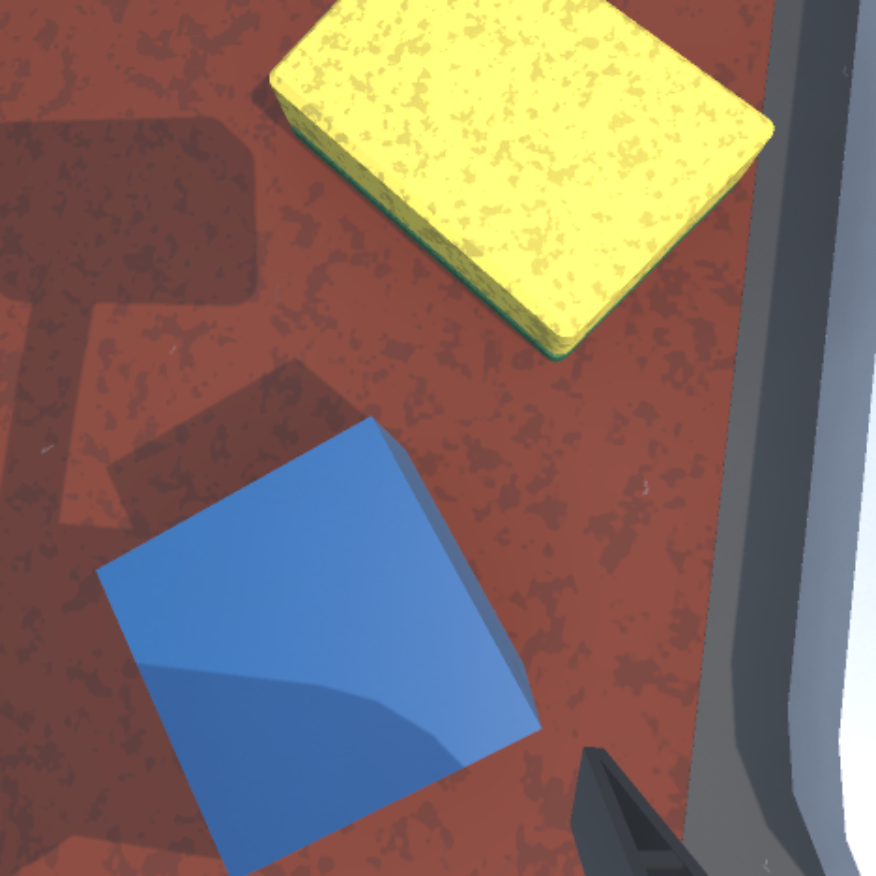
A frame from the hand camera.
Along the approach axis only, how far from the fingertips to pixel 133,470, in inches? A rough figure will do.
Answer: 3 inches
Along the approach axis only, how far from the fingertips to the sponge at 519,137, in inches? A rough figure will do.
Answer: 3 inches
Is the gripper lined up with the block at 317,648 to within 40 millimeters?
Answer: yes
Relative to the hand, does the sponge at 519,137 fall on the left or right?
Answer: right
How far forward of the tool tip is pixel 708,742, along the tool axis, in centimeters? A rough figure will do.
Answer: 3 centimeters
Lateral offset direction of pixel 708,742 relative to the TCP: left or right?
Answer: right
